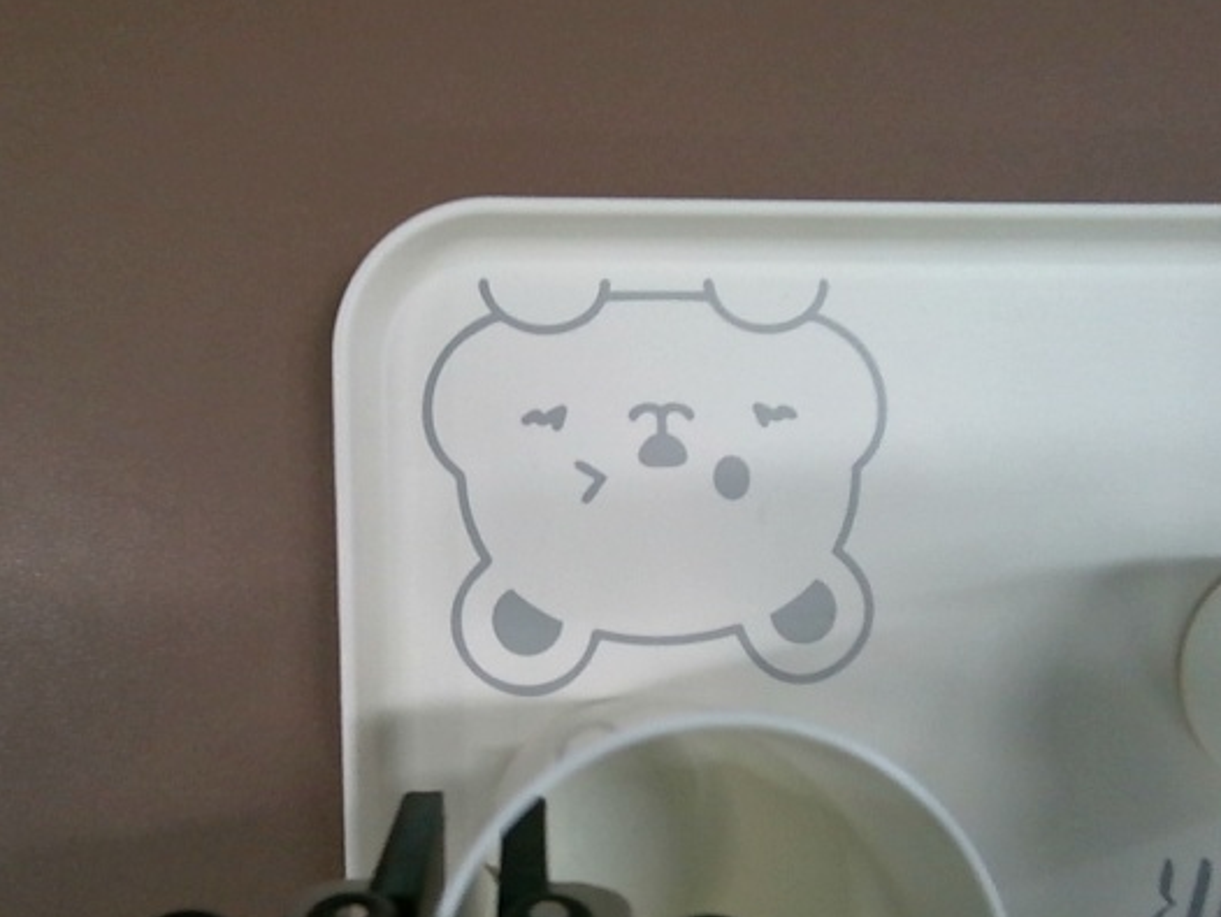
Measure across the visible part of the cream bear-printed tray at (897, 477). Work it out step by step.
Real size ~ 19.1 cm
Edges: (342, 643), (1180, 643)
Size in the image = 1180 - 342 = 838 px
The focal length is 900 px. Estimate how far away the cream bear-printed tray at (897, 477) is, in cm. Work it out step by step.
Distance from the camera = focal length * real size / size in the image = 900 * 19.1 / 838 = 20.5 cm
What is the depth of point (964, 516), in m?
0.20
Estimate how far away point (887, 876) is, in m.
0.17
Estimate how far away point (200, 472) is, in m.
0.19
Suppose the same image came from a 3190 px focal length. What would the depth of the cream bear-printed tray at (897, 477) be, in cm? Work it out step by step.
Distance from the camera = focal length * real size / size in the image = 3190 * 19.1 / 838 = 72.7 cm
